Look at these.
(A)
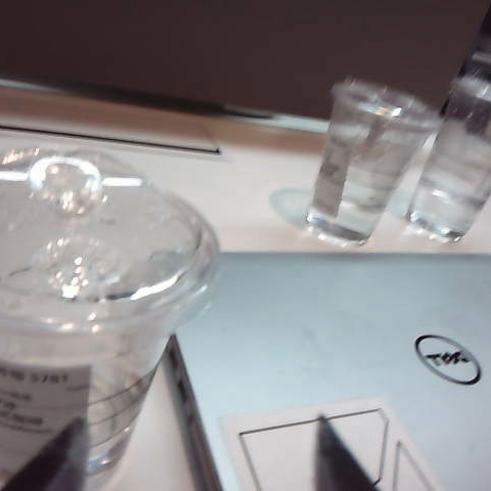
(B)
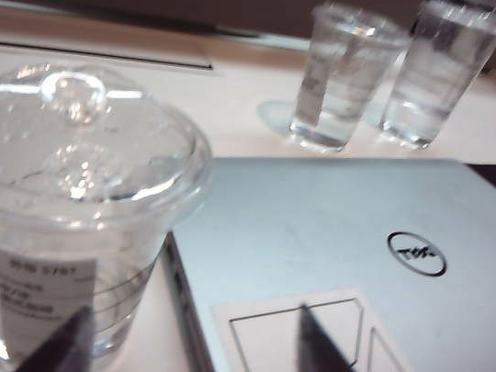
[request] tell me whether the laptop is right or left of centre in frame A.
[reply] right
